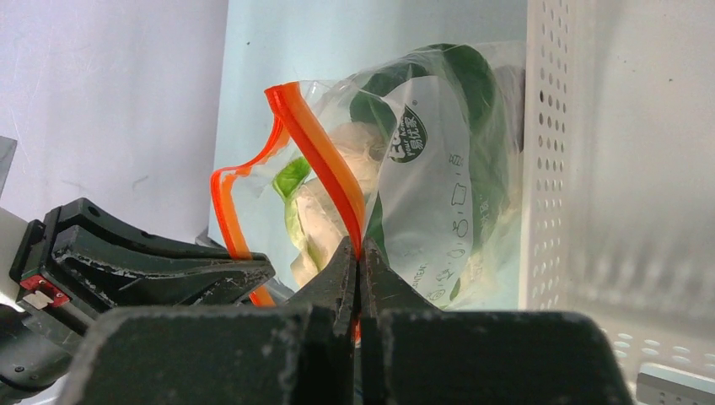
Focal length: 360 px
Query: depth from camera for the point at (353,256)
In cm, please. A rough figure will do.
Result: ~12 centimetres.
Query: The point at (56,96) from the point at (568,191), distance (cm)? A rough figure will do.
Result: ~71 centimetres.
Query: Give the depth of the point at (42,51) relative to the camera. In cm, please. A rough figure will do.
Result: ~54 centimetres.
Query: From the camera, how far is the point at (629,45) (cm)? A rough figure will do.
Result: ~26 centimetres.
Query: If you measured from the camera, how much farther would the point at (56,96) be than the point at (686,214) (cm)? A rough figure will do.
Result: ~32 centimetres.
